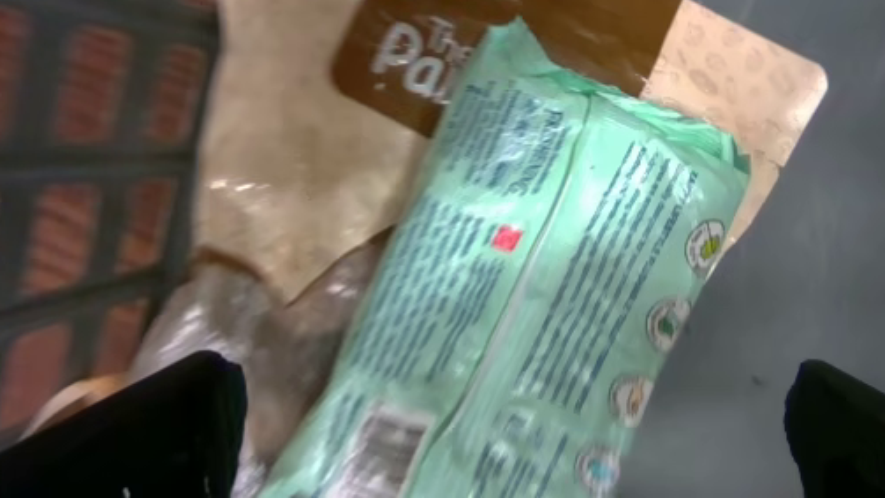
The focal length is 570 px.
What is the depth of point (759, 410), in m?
0.162
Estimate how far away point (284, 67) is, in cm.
13.3
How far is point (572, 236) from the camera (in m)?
0.123
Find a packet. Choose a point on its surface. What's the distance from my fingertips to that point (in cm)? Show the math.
Where the fingertips would meet: pixel (504, 384), depth: about 9.5 cm
Packet: pixel (562, 236), depth: about 12.3 cm
Forward = object depth - fingertip depth = 12.3 - 9.5 = 2.8 cm
Right of the fingertips: about 1.2 cm
Down from the fingertips: about -2.2 cm
Total distance = sqrt(forward^2 + right^2 + down^2) = sqrt(2.8^2 + 1.2^2 + (-2.2)^2) = 3.8 cm
